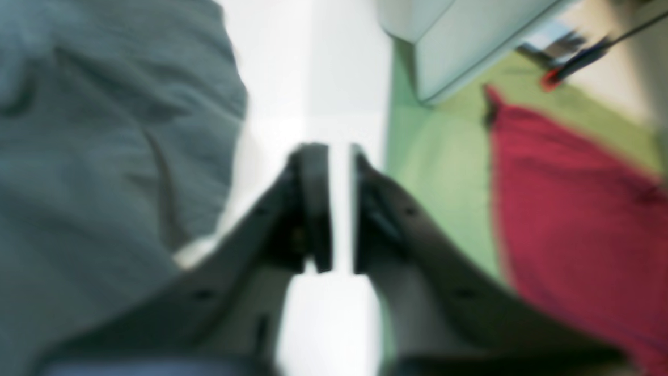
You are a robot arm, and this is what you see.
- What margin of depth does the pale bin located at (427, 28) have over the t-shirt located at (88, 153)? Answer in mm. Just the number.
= 196
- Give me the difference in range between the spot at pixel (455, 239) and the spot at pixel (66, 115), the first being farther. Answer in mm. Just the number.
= 135
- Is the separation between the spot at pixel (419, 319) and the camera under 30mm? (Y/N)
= N
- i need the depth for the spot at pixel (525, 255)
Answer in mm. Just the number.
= 425
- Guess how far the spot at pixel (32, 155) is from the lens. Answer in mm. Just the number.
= 227
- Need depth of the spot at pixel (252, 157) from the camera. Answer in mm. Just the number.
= 301
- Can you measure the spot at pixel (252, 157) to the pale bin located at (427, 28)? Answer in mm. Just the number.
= 320
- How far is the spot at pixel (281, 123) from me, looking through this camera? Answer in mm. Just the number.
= 326
